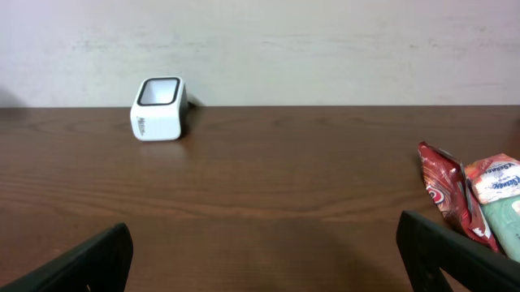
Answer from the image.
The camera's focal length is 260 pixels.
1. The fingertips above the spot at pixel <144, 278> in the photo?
Yes.
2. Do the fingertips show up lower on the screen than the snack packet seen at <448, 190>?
Yes.
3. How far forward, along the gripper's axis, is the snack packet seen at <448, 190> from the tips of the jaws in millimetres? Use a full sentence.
Looking down the gripper's axis, the fingertips are behind the snack packet seen at <448, 190> by 206mm.
